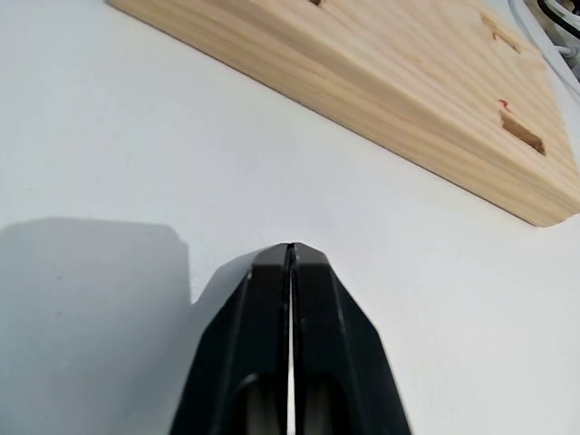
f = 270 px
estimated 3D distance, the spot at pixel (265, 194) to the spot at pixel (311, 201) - 2 centimetres
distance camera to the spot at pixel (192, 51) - 11 centimetres
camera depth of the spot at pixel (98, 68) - 10 centimetres
